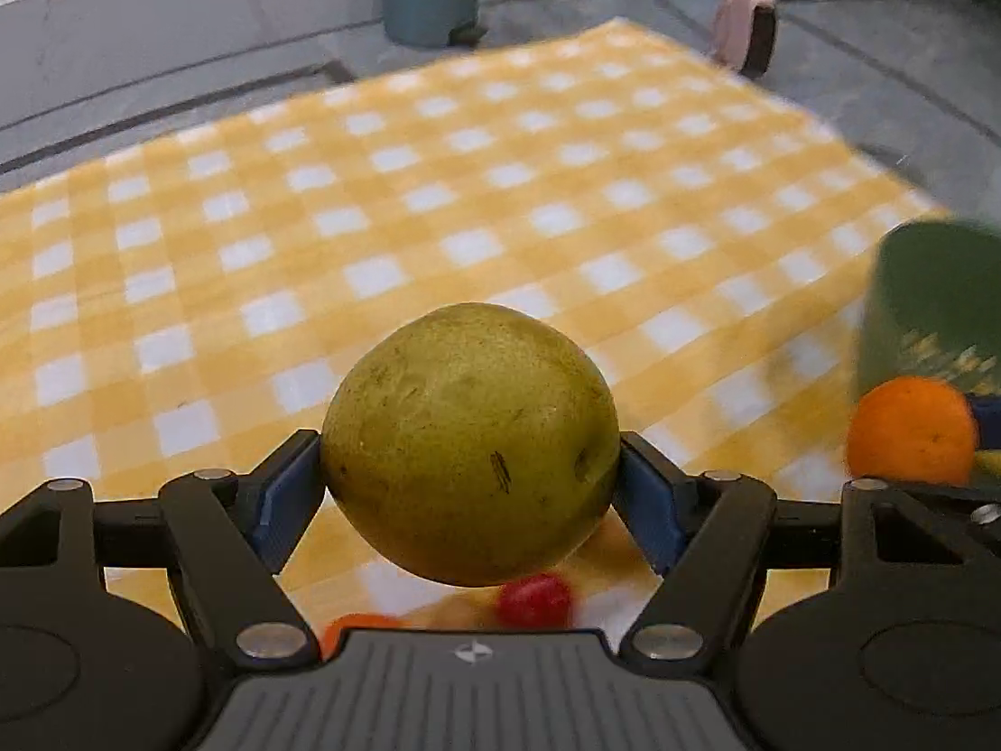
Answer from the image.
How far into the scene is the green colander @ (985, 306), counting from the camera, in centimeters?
32.9 centimeters
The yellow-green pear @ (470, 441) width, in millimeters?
59 millimeters
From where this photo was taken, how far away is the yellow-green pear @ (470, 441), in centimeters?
12.0 centimeters
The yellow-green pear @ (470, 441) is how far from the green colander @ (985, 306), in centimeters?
38.1 centimeters
